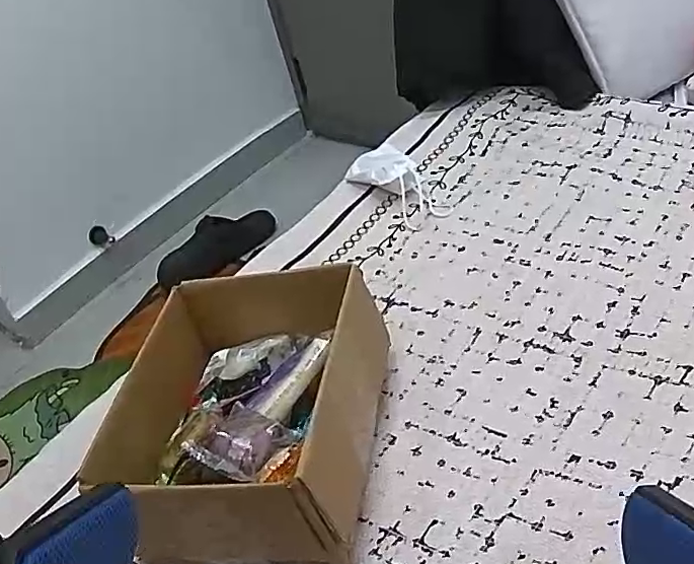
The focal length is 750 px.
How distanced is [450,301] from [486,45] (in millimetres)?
339

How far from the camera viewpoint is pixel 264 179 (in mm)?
1836

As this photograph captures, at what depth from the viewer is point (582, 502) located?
1.388 feet

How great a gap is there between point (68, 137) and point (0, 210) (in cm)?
20.8

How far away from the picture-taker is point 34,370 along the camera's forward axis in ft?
4.741

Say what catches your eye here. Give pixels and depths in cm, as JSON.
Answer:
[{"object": "snacks", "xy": [255, 410], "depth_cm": 48.8}]

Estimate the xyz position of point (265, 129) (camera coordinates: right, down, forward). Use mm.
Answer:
(-204, -383, 1871)

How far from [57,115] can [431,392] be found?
3.942ft

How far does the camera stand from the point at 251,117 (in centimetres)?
182.6

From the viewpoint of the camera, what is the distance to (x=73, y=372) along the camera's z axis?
4.621 ft

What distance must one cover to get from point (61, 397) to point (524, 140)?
3.304ft

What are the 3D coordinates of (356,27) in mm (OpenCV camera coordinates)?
(18, -569, 1633)

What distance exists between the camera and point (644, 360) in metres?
0.496

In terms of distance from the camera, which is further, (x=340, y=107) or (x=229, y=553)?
(x=340, y=107)

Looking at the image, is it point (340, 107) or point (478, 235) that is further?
point (340, 107)

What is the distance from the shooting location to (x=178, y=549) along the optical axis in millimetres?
446

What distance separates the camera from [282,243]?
0.733m

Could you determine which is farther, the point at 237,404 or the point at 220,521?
the point at 237,404
